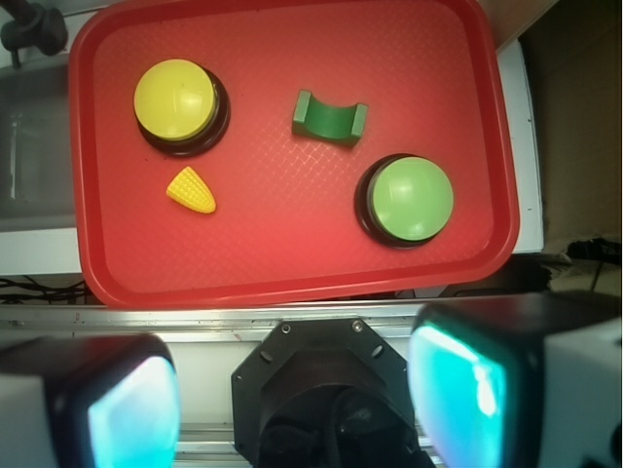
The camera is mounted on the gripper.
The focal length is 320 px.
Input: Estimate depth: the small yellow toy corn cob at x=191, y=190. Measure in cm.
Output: Around 27.0 centimetres.
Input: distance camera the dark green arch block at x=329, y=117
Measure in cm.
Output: Maybe 26.9 centimetres.
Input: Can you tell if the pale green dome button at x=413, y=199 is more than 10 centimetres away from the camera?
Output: yep
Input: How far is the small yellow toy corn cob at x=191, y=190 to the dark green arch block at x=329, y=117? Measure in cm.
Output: Approximately 13.2 centimetres.
